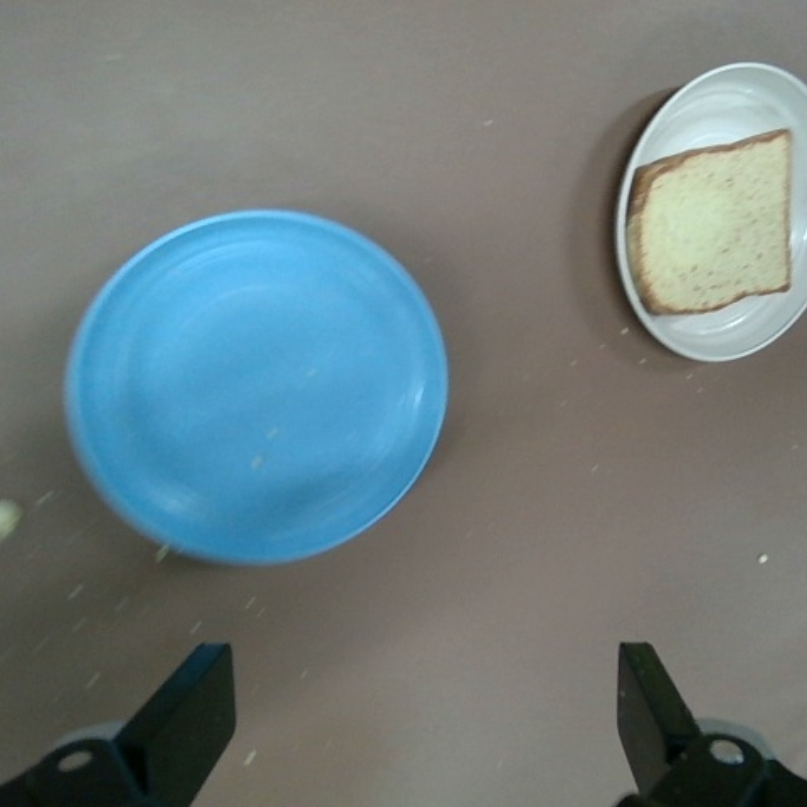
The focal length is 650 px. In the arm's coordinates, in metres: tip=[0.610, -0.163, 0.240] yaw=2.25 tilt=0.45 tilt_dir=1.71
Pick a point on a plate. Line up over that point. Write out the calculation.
Plate: at (256, 385)
Going straight down, the gripper lands at: (289, 399)
Error right in the picture ≈ -0.017 m
Error up in the picture ≈ 0.010 m
Picture right, in the arm's axes = (cos(yaw), sin(yaw)) = (cos(2.25), sin(2.25)) = (-0.628, 0.778)
Picture up, in the arm's axes = (-sin(yaw), cos(yaw)) = (-0.778, -0.628)
Move = error right * picture right + error up * picture up = -0.017 * (-0.628, 0.778) + 0.010 * (-0.778, -0.628) = (0.003, -0.020) m
Target = tip + move = (0.610, -0.163) + (0.003, -0.020) = (0.613, -0.183) m
Length of the move = sqrt(0.003^2 + (-0.020)^2) = 0.02022 m
Lined up already (within 0.02 m)? 0.02022 >= 0.02, so no
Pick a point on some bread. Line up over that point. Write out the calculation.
Bread: at (708, 209)
Going straight down, the gripper lands at: (289, 399)
Error right in the picture ≈ 0.282 m
Error up in the picture ≈ 0.101 m
Picture right, in the arm's axes = (cos(yaw), sin(yaw)) = (cos(2.25), sin(2.25)) = (-0.628, 0.778)
Picture up, in the arm's axes = (-sin(yaw), cos(yaw)) = (-0.778, -0.628)
Move = error right * picture right + error up * picture up = 0.282 * (-0.628, 0.778) + 0.101 * (-0.778, -0.628) = (-0.256, 0.156) m
Target = tip + move = (0.610, -0.163) + (-0.256, 0.156) = (0.354, -0.007) m
Length of the move = sqrt((-0.256)^2 + 0.156^2) = 0.300 m
Lined up already (within 0.02 m)? 0.300 >= 0.02, so no
